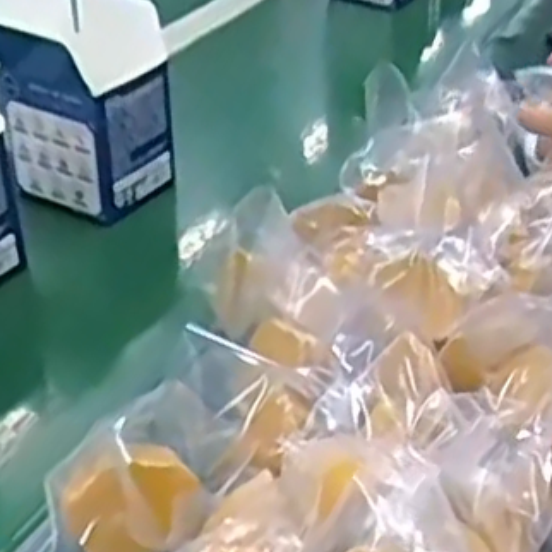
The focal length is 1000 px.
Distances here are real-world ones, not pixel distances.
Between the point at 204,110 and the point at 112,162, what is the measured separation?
622mm

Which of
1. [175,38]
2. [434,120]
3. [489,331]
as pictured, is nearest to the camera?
[489,331]

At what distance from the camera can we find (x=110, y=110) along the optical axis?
25.90 inches

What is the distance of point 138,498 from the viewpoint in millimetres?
416

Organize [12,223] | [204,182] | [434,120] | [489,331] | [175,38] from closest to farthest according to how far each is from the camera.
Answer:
1. [489,331]
2. [12,223]
3. [434,120]
4. [175,38]
5. [204,182]

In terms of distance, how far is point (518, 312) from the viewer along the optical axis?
1.613 ft

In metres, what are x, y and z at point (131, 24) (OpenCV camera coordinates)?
(-0.092, -0.159, 0.686)

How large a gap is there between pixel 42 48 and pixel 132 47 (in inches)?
2.91

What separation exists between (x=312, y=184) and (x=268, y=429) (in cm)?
87.4

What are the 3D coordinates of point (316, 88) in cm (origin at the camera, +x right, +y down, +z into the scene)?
(4.8, -21.0, 117.7)

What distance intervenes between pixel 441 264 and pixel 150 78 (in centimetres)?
24.6

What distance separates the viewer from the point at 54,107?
2.149 ft

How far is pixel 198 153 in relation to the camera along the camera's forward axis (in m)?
1.331

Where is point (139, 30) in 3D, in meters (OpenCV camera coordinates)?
(-0.086, -0.156, 0.685)

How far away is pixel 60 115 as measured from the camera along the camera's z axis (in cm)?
65.8

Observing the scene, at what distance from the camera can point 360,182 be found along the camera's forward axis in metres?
0.654

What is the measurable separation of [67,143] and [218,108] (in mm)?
621

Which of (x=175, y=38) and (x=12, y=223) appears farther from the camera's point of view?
(x=175, y=38)

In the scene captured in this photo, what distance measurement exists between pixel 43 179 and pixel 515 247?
31.3 centimetres

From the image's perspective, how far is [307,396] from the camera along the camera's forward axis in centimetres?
45.9

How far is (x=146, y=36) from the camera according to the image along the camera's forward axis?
0.685 metres

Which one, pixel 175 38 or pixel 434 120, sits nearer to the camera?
pixel 434 120
